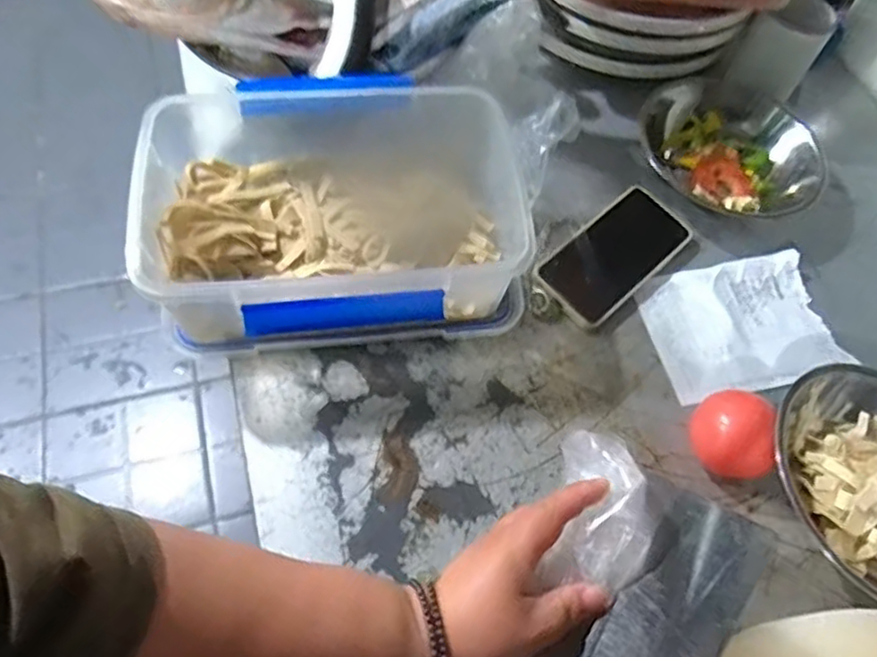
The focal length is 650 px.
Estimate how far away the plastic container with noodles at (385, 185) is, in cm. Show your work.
Endpoints: (125, 226), (533, 221)
Actual size ≈ 35.8 cm
Apparent size = √((533 - 125)² + (226 - 221)²) = 408 px
Distance = focal length · actual size / apparent size = 650 · 35.8 / 408 = 57.0 cm
